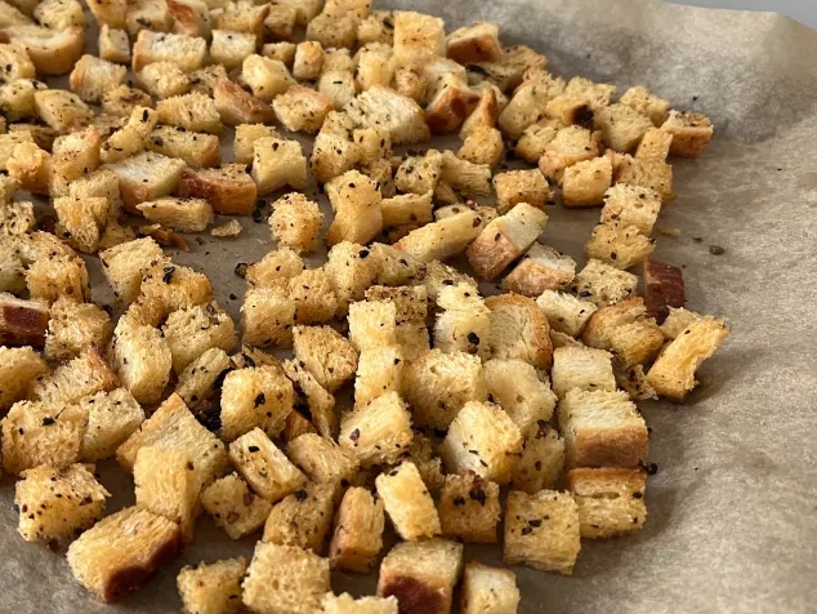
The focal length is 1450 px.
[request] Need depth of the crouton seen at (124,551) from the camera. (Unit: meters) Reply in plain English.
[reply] Depth: 0.302 meters.
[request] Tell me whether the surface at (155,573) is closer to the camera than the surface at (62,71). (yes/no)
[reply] yes
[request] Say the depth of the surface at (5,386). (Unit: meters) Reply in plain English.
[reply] Somewhere near 0.337 meters.
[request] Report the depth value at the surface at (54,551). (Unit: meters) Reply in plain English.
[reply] Maybe 0.310 meters.
